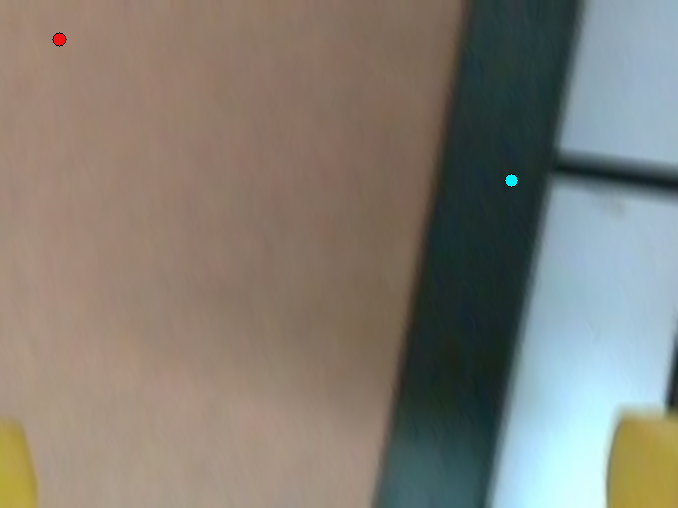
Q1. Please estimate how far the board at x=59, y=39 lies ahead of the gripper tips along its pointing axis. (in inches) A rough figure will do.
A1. around 3 in

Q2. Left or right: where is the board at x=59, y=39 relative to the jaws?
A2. left

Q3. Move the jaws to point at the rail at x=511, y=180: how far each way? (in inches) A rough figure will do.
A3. right 1 in; up 1 in

